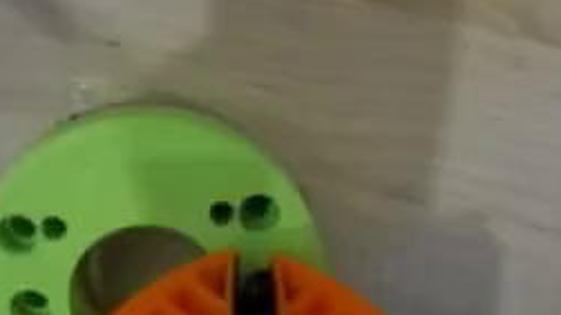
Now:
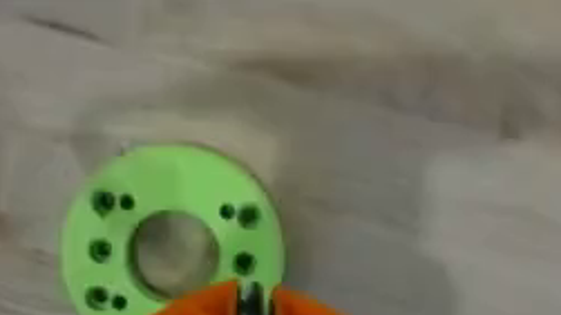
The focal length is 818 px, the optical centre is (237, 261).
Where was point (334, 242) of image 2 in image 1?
[408, 246]
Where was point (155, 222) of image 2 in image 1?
[127, 228]
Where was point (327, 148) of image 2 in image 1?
[402, 101]
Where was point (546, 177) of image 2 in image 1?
out of view
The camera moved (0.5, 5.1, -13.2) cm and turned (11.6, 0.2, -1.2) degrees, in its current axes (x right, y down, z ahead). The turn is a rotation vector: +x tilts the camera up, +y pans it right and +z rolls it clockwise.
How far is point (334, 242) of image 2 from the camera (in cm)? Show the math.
Match in image 1: (408, 246)
Lens distortion: small
Without the rotation = (408, 246) rotated by (-11.6, -0.2, 1.2) degrees = (406, 417)
Parallax in y = 417 - 242 = 175 px
Pixels from centre = 417 - 261 = 156 px
Depth = (focal length × move down - pixels from centre × move ahead) / parallax = (818 × 5.1 - 156 × (-13.2)) / 175 = (4171.8 - (-2059.2)) / 175 = 6231 / 175 = 35.6 cm
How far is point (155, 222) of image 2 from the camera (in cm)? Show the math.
Match in image 1: (127, 228)
Lens distortion: small
Without the rotation = (127, 228) rotated by (-11.6, -0.2, 1.2) degrees = (122, 392)
Parallax in y = 392 - 222 = 170 px
Pixels from centre = 392 - 261 = 131 px
Depth = (focal length × move down - pixels from centre × move ahead) / parallax = (818 × 5.1 - 131 × (-13.2)) / 170 = (4171.8 - (-1729.2)) / 170 = 5901 / 170 = 34.7 cm
